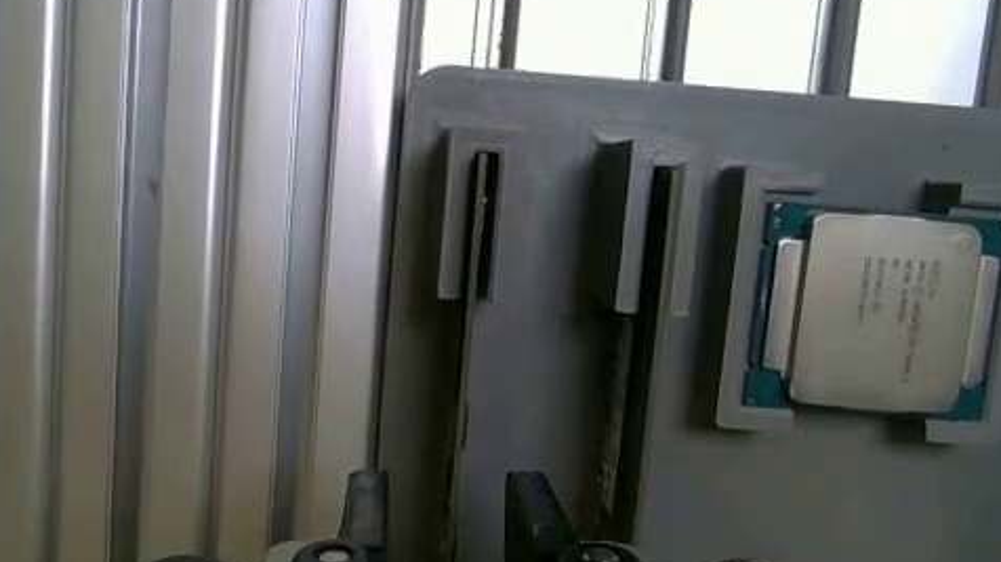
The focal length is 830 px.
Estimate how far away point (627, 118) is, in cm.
18.7
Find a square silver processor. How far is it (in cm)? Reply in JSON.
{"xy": [888, 283], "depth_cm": 17.6}
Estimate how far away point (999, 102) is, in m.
0.195
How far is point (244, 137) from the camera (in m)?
0.197
